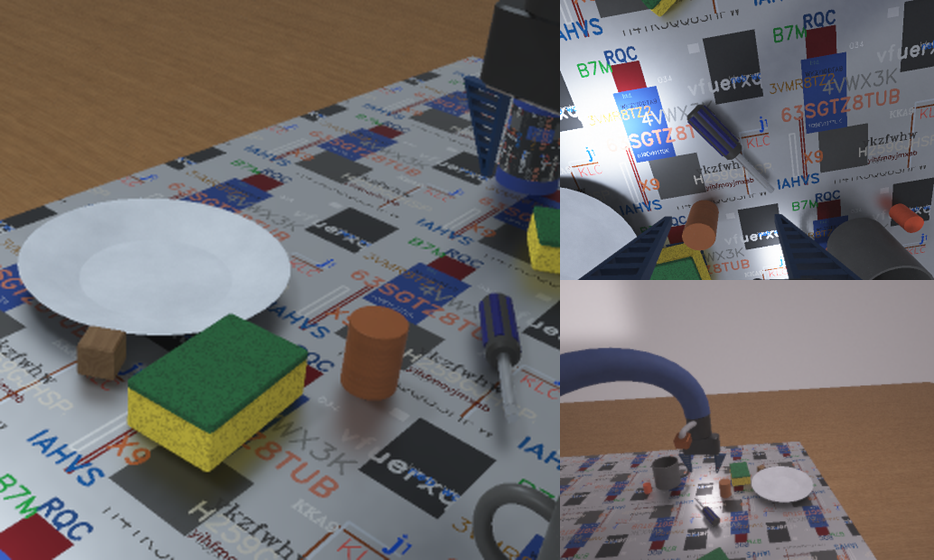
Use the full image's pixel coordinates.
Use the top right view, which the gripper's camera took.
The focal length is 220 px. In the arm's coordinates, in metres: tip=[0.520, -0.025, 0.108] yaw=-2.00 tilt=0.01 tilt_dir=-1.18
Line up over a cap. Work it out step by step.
Cap: at (906, 218)
Where the gripper would land: (728, 159)
Gap right in the picture ~ 0.229 m
Gap up in the picture ~ -0.084 m
Picture right, in the arm's axes = (cos(yaw), sin(yaw)) = (cos(-2.00), sin(-2.00)) = (-0.416, -0.909)
Picture up, in the arm's axes = (-sin(yaw), cos(yaw)) = (0.909, -0.416)
Move = gap right * picture right + gap up * picture up = 0.229 * (-0.416, -0.909) + (-0.084) * (0.909, -0.416) = (-0.172, -0.173) m
Target = tip + move = (0.520, -0.025) + (-0.172, -0.173) = (0.348, -0.198) m
Length of the move = sqrt((-0.172)**2 + (-0.173)**2) = 0.244 m
Lined up before moving (within 0.02 m)? 0.244 >= 0.02, so no
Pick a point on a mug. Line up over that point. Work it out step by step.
Mug: at (875, 258)
Where the gripper would land: (728, 159)
Gap right in the picture ~ 0.166 m
Gap up in the picture ~ -0.106 m
Picture right, in the arm's axes = (cos(yaw), sin(yaw)) = (cos(-2.00), sin(-2.00)) = (-0.416, -0.909)
Picture up, in the arm's axes = (-sin(yaw), cos(yaw)) = (0.909, -0.416)
Move = gap right * picture right + gap up * picture up = 0.166 * (-0.416, -0.909) + (-0.106) * (0.909, -0.416) = (-0.165, -0.107) m
Target = tip + move = (0.520, -0.025) + (-0.165, -0.107) = (0.355, -0.132) m
Length of the move = sqrt((-0.165)**2 + (-0.107)**2) = 0.197 m
Lined up before moving (within 0.02 m)? 0.197 >= 0.02, so no
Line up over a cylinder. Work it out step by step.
Cylinder: at (701, 226)
Where the gripper would land: (728, 159)
Gap right in the picture ~ -0.032 m
Gap up in the picture ~ -0.070 m
Picture right, in the arm's axes = (cos(yaw), sin(yaw)) = (cos(-2.00), sin(-2.00)) = (-0.416, -0.909)
Picture up, in the arm's axes = (-sin(yaw), cos(yaw)) = (0.909, -0.416)
Move = gap right * picture right + gap up * picture up = -0.032 * (-0.416, -0.909) + (-0.070) * (0.909, -0.416) = (-0.050, 0.058) m
Target = tip + move = (0.520, -0.025) + (-0.050, 0.058) = (0.470, 0.033) m
Length of the move = sqrt((-0.050)**2 + 0.058**2) = 0.077 m
Lined up before moving (within 0.02 m)? 0.077 >= 0.02, so no
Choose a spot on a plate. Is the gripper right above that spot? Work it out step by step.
Plate: at (560, 239)
Where the gripper would land: (728, 159)
Gap right in the picture ~ -0.237 m
Gap up in the picture ~ -0.121 m
Picture right, in the arm's axes = (cos(yaw), sin(yaw)) = (cos(-2.00), sin(-2.00)) = (-0.416, -0.909)
Picture up, in the arm's axes = (-sin(yaw), cos(yaw)) = (0.909, -0.416)
Move = gap right * picture right + gap up * picture up = -0.237 * (-0.416, -0.909) + (-0.121) * (0.909, -0.416) = (-0.011, 0.266) m
Target = tip + move = (0.520, -0.025) + (-0.011, 0.266) = (0.509, 0.241) m
Length of the move = sqrt((-0.011)**2 + 0.266**2) = 0.266 m
Lined up (within 0.02 m)? 0.266 >= 0.02, so no
